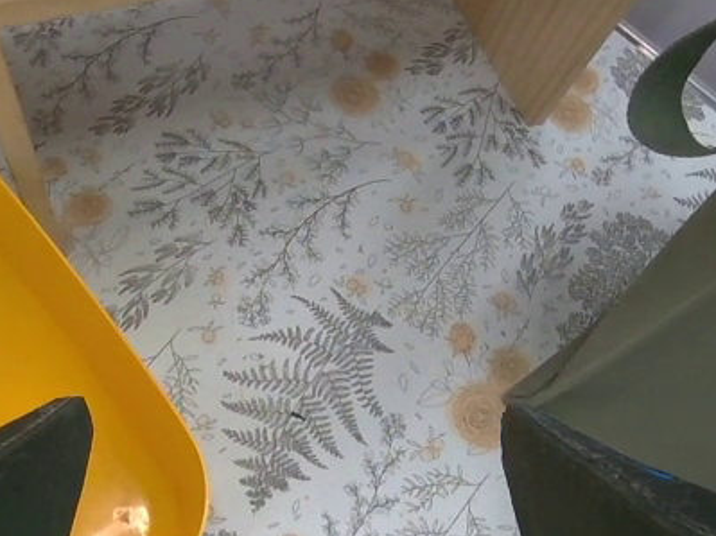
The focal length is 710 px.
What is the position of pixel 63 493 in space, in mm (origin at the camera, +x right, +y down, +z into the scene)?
(-56, 43, 127)

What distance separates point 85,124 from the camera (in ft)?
1.630

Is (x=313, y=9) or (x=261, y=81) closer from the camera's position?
(x=261, y=81)

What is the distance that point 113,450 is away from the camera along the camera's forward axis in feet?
1.305

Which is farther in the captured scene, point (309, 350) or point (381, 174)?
point (381, 174)

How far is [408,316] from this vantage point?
490 millimetres

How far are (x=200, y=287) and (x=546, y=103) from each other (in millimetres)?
305

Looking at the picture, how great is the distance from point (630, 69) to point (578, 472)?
609 millimetres

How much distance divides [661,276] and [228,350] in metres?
0.254

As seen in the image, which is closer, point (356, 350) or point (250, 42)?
point (356, 350)

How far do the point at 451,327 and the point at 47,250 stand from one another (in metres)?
0.273

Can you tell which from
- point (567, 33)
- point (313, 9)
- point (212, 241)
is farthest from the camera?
point (313, 9)

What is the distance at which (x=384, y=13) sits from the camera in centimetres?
60.9

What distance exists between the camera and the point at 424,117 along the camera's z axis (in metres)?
0.570

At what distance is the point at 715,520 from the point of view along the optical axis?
8.5cm

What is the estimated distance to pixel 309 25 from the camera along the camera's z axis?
583 millimetres

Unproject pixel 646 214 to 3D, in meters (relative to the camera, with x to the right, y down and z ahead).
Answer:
(0.227, -0.041, 0.580)

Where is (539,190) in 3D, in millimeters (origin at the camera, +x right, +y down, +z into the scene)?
(139, -58, 564)

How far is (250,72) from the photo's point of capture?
550 mm

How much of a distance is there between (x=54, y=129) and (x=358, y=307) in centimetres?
24.7

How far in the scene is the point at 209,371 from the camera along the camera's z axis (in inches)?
17.29

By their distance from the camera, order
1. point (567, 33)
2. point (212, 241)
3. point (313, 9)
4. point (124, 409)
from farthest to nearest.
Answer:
1. point (313, 9)
2. point (567, 33)
3. point (212, 241)
4. point (124, 409)

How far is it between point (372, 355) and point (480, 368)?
7.6cm
